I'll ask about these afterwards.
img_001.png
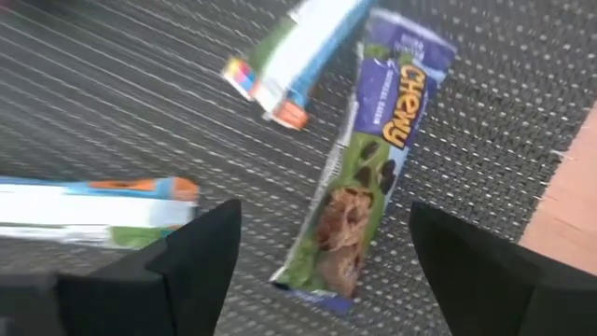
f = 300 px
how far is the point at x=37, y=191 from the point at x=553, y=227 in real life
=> Close to 9.5 inches.
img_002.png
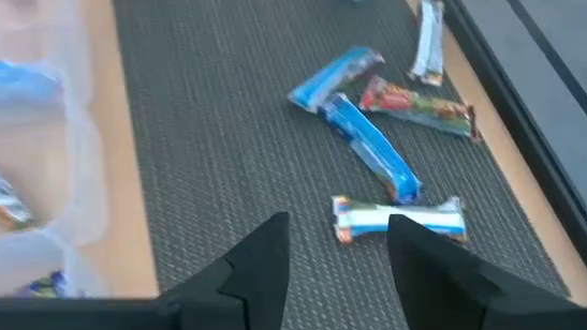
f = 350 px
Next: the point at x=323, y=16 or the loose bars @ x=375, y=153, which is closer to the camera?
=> Looks like the loose bars @ x=375, y=153.
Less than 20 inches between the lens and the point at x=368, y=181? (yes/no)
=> Yes
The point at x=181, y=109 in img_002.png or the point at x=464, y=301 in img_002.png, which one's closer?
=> Should be the point at x=464, y=301 in img_002.png.
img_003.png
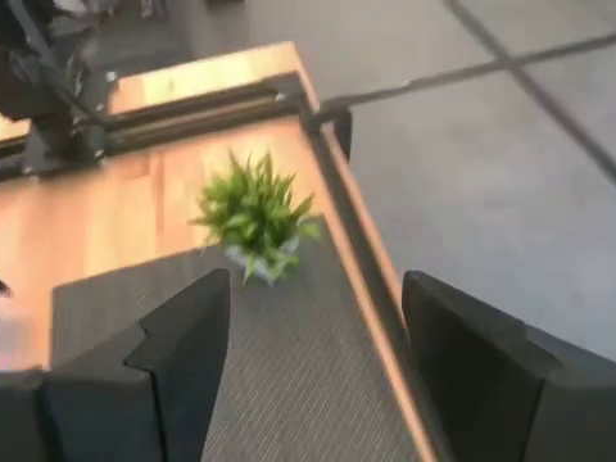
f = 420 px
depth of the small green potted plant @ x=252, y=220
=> Close to 16.4 inches.
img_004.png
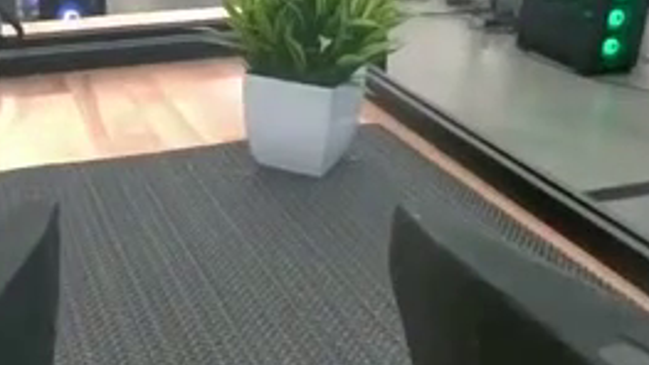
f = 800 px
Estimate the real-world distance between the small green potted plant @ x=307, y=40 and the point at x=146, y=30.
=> They're about 13.8 inches apart.
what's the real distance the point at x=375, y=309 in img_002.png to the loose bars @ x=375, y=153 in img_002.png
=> I'd say 5.6 inches.
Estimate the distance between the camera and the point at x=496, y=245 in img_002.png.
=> I'd estimate 13.1 inches.
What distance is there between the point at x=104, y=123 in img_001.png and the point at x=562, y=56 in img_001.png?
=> About 8.6 inches.
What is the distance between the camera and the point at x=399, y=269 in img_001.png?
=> The camera is 5.6 inches from the point at x=399, y=269 in img_001.png.
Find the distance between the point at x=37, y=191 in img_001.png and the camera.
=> I'd estimate 5.6 inches.
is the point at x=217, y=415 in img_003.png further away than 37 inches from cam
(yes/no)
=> No
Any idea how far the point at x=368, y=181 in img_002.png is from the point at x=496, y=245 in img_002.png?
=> It comes to 5.5 inches.
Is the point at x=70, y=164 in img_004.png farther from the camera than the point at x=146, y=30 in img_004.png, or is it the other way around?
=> It would be the point at x=146, y=30 in img_004.png.
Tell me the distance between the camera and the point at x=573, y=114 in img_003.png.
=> Around 69.7 inches.
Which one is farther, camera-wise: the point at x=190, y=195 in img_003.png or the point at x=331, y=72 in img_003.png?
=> Looks like the point at x=331, y=72 in img_003.png.
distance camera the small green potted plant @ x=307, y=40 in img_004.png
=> It's about 20.2 inches away.
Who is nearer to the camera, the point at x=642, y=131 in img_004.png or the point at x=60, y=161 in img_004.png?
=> Should be the point at x=60, y=161 in img_004.png.
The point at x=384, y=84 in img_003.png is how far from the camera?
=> Approximately 78.4 inches.
